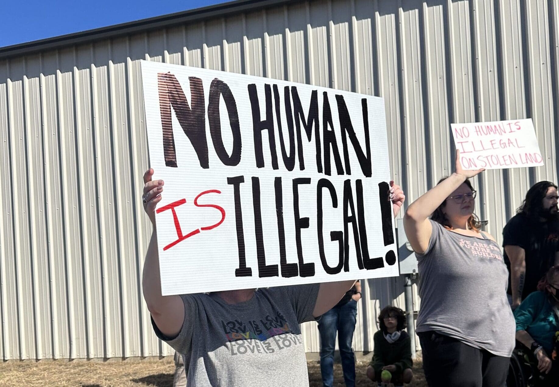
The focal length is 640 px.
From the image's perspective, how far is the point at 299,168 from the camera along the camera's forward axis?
2.48 metres

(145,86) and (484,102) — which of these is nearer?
(145,86)

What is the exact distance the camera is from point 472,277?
3.24m

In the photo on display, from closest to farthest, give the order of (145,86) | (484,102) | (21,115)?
(145,86) → (484,102) → (21,115)

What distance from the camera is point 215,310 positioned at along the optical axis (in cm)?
222

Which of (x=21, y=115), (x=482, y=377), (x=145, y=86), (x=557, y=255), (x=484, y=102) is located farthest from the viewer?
(x=21, y=115)

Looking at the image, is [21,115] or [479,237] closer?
[479,237]

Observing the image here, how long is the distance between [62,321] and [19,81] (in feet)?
12.1

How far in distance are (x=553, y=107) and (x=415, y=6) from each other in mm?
2088

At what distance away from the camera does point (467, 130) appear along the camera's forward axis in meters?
3.22

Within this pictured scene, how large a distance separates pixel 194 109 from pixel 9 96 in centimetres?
853

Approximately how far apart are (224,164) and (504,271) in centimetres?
185

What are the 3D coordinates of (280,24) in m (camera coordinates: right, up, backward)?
(0.01, 2.25, -8.53)

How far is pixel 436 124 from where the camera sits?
7.93 m

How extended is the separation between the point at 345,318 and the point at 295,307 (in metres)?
4.03

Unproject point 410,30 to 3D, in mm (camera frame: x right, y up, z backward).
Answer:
(1644, 2048, -8039)

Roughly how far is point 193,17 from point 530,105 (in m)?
4.51

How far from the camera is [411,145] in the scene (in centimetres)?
801

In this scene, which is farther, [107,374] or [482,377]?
[107,374]

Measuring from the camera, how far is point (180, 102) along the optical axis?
2189mm

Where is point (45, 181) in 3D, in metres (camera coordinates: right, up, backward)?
(-3.45, 0.18, -9.45)

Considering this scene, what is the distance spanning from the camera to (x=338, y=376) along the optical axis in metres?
7.40

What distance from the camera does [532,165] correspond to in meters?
3.28
